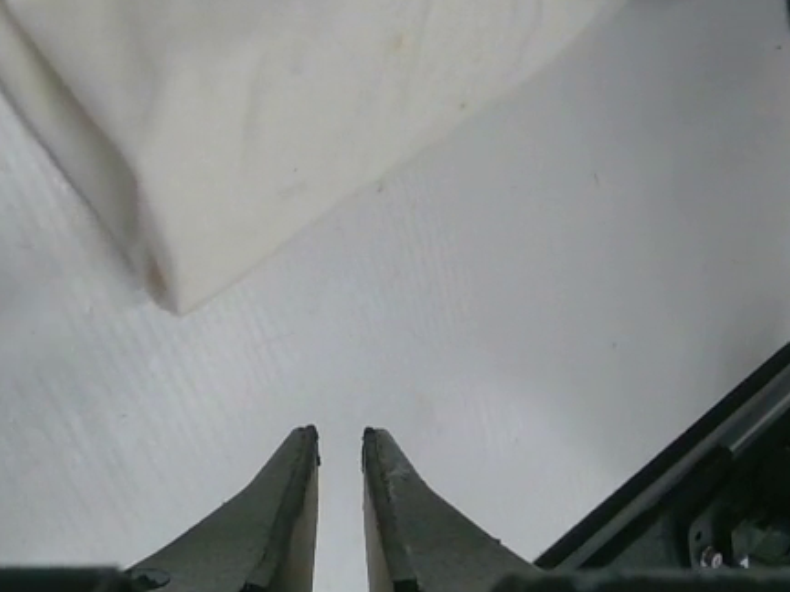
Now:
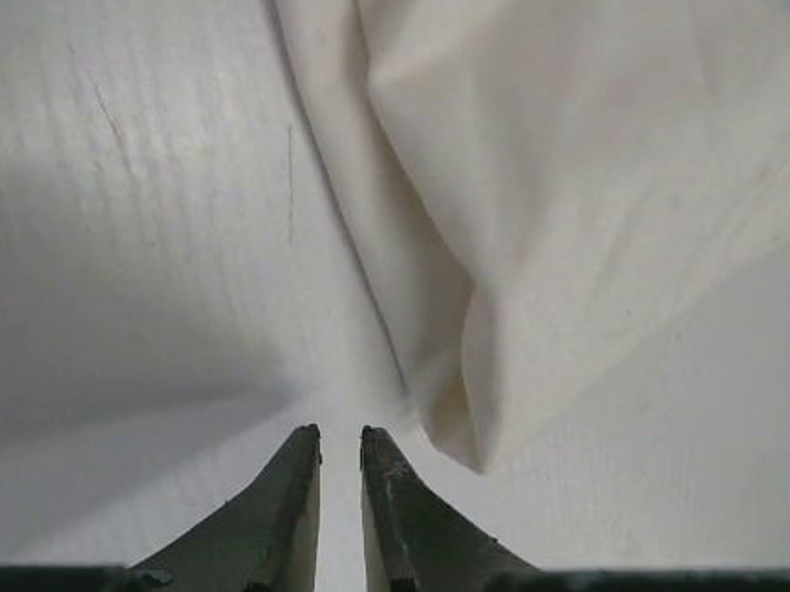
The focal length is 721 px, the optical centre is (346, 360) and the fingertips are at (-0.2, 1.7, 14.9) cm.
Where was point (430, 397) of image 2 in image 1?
[146, 265]
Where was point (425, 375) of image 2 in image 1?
[137, 248]
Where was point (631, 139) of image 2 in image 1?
[238, 21]
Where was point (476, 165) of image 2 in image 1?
[107, 56]
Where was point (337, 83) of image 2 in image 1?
out of view
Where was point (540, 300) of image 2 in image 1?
[183, 160]
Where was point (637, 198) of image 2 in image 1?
[257, 68]
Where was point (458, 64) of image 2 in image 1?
out of view
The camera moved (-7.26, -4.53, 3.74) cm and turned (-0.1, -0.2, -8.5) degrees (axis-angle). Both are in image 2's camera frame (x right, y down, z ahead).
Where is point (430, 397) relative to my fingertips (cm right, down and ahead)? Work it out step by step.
In image 1: (146, 265)
Lens distortion: small
Corrected for the turn = (146, 265) rotated by (0.1, 0.2, 8.5) degrees = (165, 235)
Disparity in x = 165 − 430 = -265 px
Pixels from centre = 165 − 346 = -181 px
Depth = (focal length × move right − pixels from centre × move ahead) ÷ disparity = (721 × (-7.26) − (-181) × 3.74) ÷ (-265) = (-5234.46 − (-676.94)) ÷ (-265) = -4557.52 ÷ (-265) = 17.2 cm
Right of the camera = (x − centre x) × depth ÷ focal length = (430 − 346) × 17.2 ÷ 721 = 2.0 cm
Down from the camera = (y − centre y) × depth ÷ focal length = (397 − 360) × 17.2 ÷ 721 = 0.9 cm
Offset = (right, down, depth) − fingertips = (2.0, 0.9, 17.2) − (-0.2, 1.7, 14.9) = (2.2, -0.8, 2.3) cm
Would closing now pinch that exact spot? no
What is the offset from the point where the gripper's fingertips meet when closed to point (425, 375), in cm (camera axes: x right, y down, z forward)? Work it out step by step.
In image 1: (137, 248)
Lens distortion: small
Corrected for the turn = (137, 248) rotated by (0.1, 0.2, 8.5) degrees = (159, 217)
Disparity in x = 159 − 425 = -266 px
Pixels from centre = 159 − 346 = -187 px
Depth = (focal length × move right − pixels from centre × move ahead) ÷ disparity = (721 × (-7.26) − (-187) × 3.74) ÷ (-266) = (-5234.46 − (-699.38)) ÷ (-266) = -4535.08 ÷ (-266) = 17.0 cm
Right of the camera = (x − centre x) × depth ÷ focal length = (425 − 346) × 17.0 ÷ 721 = 1.9 cm
Down from the camera = (y − centre y) × depth ÷ focal length = (375 − 360) × 17.0 ÷ 721 = 0.4 cm
Offset = (right, down, depth) − fingertips = (1.9, 0.4, 17.0) − (-0.2, 1.7, 14.9) = (2.1, -1.3, 2.1) cm
Would closing now pinch that exact spot? no
